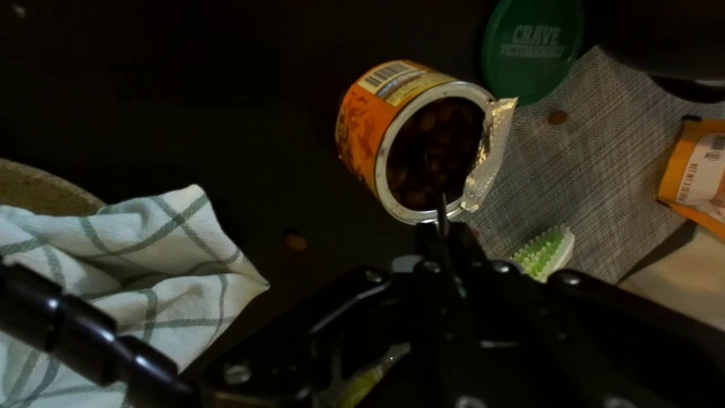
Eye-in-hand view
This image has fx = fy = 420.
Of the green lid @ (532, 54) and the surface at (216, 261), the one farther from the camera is the green lid @ (532, 54).
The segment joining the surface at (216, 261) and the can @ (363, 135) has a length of 4.3 in.
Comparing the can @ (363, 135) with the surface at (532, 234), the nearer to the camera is the can @ (363, 135).
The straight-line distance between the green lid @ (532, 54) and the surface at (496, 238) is 6.4 in.
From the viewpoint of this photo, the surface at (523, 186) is 14.4 in away.
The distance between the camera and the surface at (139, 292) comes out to 8.2 in.
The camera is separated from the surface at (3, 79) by 7.3 in.
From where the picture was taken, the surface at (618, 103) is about 14.4 in away.
